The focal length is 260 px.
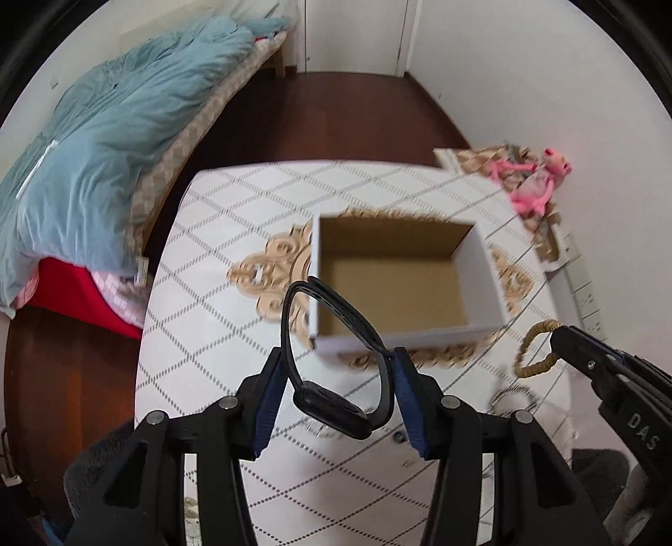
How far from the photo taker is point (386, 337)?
7.68 inches

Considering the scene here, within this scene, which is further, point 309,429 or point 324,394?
point 309,429

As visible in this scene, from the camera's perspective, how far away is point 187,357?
0.781 ft

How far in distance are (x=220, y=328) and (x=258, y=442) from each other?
219 mm

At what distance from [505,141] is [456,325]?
928 mm

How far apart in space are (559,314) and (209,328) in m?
0.940

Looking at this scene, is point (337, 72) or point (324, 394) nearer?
point (324, 394)

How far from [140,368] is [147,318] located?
2.53 inches

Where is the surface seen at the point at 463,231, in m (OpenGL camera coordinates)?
(0.140, 0.060, -0.261)

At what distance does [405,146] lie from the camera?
113.8 centimetres

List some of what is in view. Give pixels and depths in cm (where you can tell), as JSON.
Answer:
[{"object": "open white cardboard box", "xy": [483, 261], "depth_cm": 23.6}, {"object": "bracelet", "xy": [536, 351]}, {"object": "blue quilt", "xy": [105, 139]}, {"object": "black watch", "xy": [332, 405], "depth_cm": 10.3}, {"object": "table", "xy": [219, 269], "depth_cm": 28.7}, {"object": "thin chain", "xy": [510, 395]}]

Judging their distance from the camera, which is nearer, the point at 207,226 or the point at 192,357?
the point at 192,357

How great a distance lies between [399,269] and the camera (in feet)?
0.966

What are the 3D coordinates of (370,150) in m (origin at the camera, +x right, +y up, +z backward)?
(0.151, 0.634, -1.094)

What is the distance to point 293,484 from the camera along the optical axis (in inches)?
7.50

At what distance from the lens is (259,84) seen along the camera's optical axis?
1496 millimetres

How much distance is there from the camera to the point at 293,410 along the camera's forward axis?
8.83 inches

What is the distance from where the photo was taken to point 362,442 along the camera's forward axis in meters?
0.213
